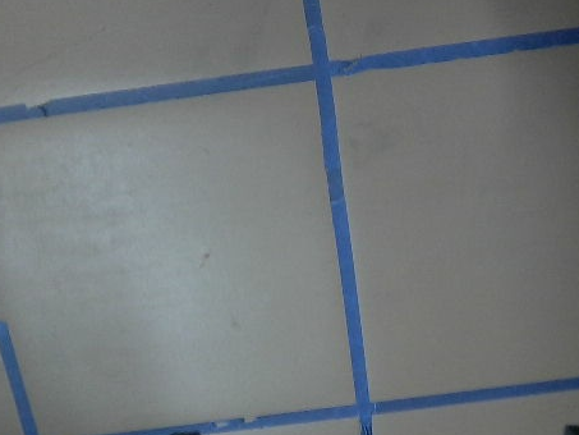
the spot at pixel x=188, y=14 z distance from camera (inches): 14.6
measured depth of the spot at pixel x=386, y=214 (inches): 15.4
camera range to the spot at pixel x=21, y=228 (inches): 16.2
the spot at pixel x=368, y=145 depth (from camera) (inches): 15.0
camera range to the spot at pixel x=418, y=287 (inches): 15.9
the spot at pixel x=418, y=287 to the spot at pixel x=386, y=214 straight line (inches): 2.2
the spot at pixel x=220, y=92 range from camera (inches): 15.0
